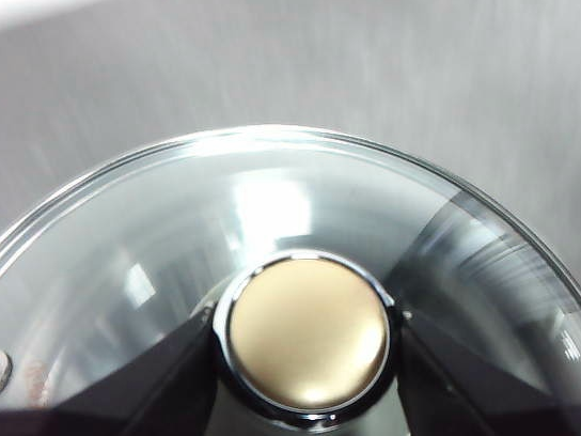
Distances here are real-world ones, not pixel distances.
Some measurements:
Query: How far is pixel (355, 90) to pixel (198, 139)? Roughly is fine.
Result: About 35 centimeters.
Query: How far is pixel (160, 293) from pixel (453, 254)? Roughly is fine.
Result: About 12 centimeters.
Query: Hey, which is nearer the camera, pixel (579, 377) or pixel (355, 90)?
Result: Pixel (579, 377).
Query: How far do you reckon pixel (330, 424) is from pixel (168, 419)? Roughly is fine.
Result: About 3 centimeters.
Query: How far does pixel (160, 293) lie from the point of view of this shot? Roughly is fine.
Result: About 19 centimeters.
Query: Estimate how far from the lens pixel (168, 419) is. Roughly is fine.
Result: About 9 centimeters.
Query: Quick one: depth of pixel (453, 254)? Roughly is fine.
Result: About 19 centimeters.
